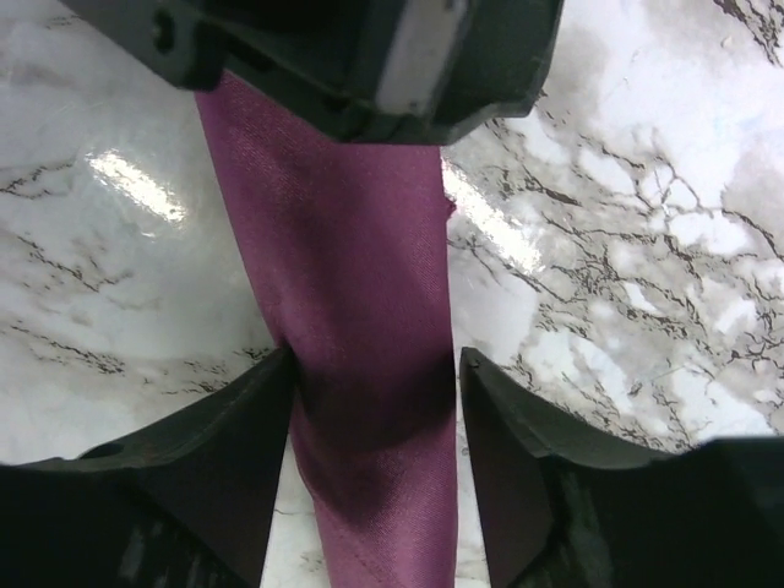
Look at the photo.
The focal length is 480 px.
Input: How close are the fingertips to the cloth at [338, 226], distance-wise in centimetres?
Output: 4.9 cm
